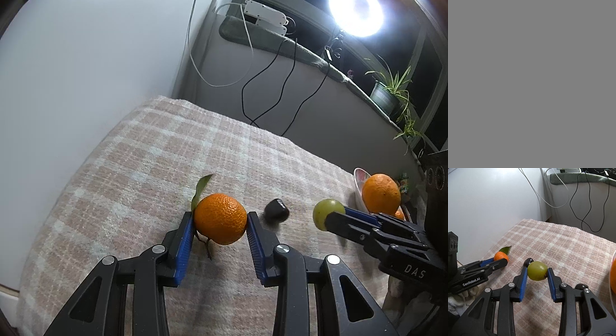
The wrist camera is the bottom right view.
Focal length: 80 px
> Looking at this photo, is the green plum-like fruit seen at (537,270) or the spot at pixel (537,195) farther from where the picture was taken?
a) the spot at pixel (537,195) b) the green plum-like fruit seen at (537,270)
a
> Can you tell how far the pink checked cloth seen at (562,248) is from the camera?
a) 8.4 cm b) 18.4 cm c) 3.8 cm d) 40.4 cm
b
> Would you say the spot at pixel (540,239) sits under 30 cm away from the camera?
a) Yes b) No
a
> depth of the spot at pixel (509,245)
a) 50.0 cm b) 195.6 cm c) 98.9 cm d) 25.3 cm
d
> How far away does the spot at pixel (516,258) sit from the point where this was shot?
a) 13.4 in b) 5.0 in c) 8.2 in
c
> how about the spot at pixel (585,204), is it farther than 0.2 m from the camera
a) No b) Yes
b
